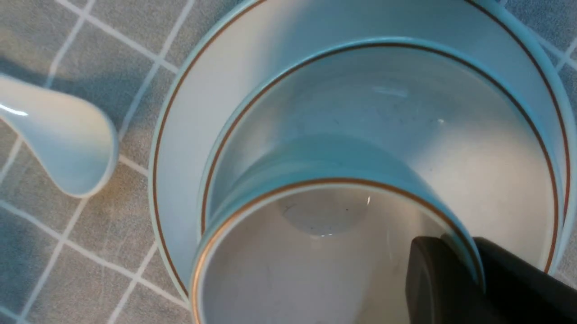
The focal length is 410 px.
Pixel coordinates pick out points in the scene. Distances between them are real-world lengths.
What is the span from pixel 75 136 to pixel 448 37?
15.8cm

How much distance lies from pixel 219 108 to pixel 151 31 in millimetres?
49

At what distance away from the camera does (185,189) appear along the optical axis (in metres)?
0.166

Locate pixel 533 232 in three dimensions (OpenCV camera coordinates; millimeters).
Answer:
(103, 28, 173)

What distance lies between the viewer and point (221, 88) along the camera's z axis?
16.1 cm

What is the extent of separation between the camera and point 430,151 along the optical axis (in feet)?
0.552

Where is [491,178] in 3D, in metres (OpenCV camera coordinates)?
(0.083, 0.005, 0.169)

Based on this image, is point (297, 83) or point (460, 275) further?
point (297, 83)

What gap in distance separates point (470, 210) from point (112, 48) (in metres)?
0.168

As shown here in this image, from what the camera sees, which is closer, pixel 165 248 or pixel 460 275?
pixel 460 275

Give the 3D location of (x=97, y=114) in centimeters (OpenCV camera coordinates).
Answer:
(-7.9, -2.2, 16.9)

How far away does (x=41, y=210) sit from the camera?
0.187 meters

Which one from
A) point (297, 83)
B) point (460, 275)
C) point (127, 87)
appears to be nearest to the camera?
point (460, 275)

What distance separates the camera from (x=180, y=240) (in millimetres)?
169

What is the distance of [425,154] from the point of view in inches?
6.63

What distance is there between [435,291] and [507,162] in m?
0.101

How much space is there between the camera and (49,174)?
176 millimetres

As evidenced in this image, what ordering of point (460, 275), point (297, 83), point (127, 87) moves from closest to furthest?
1. point (460, 275)
2. point (297, 83)
3. point (127, 87)

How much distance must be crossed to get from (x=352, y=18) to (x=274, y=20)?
0.101ft

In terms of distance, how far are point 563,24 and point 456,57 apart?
0.062 meters

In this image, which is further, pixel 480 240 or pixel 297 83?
pixel 297 83

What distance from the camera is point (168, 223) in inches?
6.61

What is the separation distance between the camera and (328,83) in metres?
0.160
